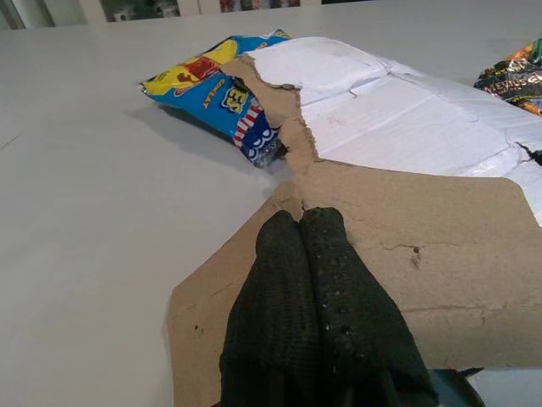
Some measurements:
The Euclidean distance from the surface at x=47, y=321 to the surface at x=115, y=318 measures 30 mm.
The Euclidean distance from the surface at x=88, y=320 to the surface at x=350, y=171 measures 123 mm.
The Euclidean distance from the surface at x=90, y=370 to the surface at x=155, y=155 measures 148 mm.
The surface at x=47, y=321 sits 143 mm from the camera.
The surface at x=115, y=318 sits 141 mm from the camera.
In this photo, of the surface at x=88, y=320 and the surface at x=155, y=155, the one closer to the camera is the surface at x=88, y=320.
Looking through the camera, the surface at x=90, y=370 is about 126 mm away.
